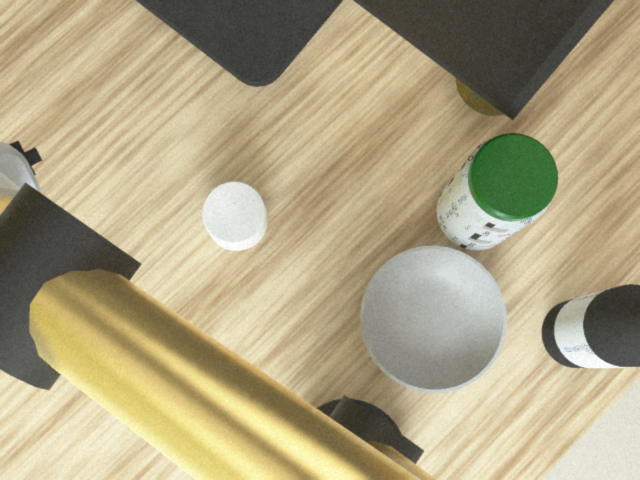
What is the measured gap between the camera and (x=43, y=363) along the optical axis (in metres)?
0.428

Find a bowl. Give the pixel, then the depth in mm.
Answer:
(433, 319), 770 mm

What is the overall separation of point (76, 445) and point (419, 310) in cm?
31.7

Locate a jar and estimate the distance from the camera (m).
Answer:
[497,191], 0.639 m

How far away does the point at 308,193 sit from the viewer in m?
0.788

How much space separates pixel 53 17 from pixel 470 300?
1.501ft

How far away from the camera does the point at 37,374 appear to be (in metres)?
0.428

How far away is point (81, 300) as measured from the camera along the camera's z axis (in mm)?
412

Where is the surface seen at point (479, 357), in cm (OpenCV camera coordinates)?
(13.6, 10.0, 75.2)

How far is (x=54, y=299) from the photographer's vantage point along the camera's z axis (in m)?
0.415

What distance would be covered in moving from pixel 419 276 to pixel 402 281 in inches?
0.63

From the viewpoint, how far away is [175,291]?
0.772 m

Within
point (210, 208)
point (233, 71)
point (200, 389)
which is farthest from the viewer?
point (233, 71)

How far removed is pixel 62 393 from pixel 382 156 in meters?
0.349

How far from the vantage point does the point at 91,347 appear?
15.76 inches

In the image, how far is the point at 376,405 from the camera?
0.762 metres

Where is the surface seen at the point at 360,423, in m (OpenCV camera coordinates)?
(0.029, 0.131, 0.627)

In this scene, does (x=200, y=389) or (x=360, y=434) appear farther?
(x=360, y=434)

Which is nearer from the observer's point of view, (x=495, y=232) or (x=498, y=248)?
(x=495, y=232)
